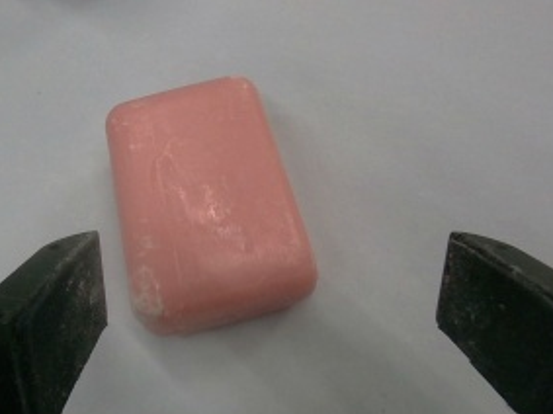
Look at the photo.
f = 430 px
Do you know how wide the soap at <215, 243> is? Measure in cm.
4.9 centimeters.
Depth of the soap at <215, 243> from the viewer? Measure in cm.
11.6 centimeters.
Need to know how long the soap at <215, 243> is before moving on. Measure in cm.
7.5 centimeters.
